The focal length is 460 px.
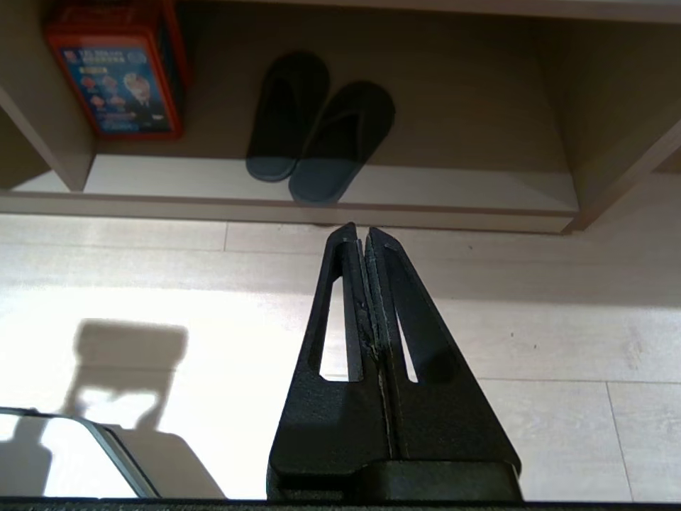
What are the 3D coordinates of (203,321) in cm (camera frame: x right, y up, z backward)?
(-21.3, -10.2, -70.5)

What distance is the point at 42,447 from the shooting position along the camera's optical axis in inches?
15.32

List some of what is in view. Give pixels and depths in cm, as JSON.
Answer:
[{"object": "dark blue-grey slippers", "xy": [313, 131], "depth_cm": 77.1}, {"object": "blue label", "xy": [116, 78], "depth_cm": 63.5}]

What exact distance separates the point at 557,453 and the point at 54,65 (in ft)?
2.912

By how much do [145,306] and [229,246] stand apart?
0.162 meters

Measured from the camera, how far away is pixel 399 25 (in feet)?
2.921

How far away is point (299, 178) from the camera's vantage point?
71.8cm

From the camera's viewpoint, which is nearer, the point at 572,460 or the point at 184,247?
the point at 572,460

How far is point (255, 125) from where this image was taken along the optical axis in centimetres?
76.5

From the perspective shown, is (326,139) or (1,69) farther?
(326,139)

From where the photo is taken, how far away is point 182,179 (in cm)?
72.0

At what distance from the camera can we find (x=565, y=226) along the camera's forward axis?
0.781 metres

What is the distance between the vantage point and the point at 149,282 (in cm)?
72.5

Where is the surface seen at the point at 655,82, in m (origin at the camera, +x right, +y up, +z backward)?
(0.400, 0.220, -0.589)

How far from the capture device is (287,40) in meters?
0.853

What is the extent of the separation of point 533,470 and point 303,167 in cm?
55.7

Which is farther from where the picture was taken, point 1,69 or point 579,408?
point 579,408

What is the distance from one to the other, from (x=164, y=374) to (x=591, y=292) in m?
0.696
